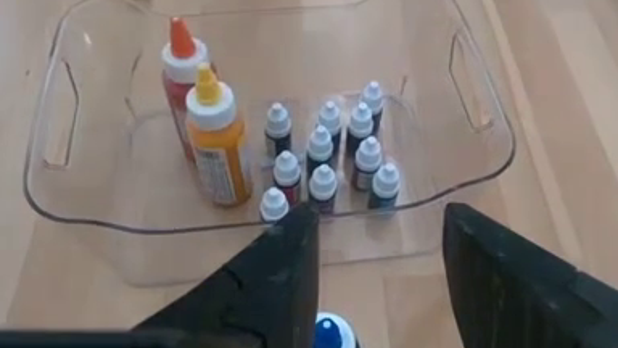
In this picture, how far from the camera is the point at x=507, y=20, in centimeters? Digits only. 49.8
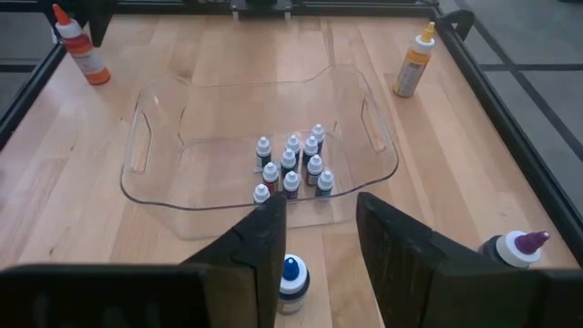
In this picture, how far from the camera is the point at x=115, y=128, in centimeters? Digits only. 42.9
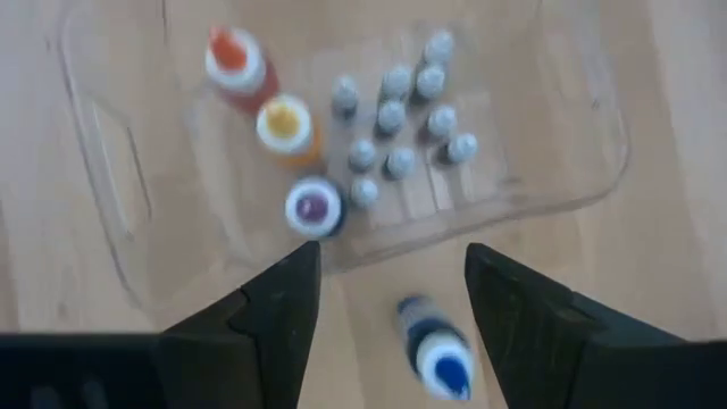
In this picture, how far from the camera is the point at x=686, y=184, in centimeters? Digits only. 29.0
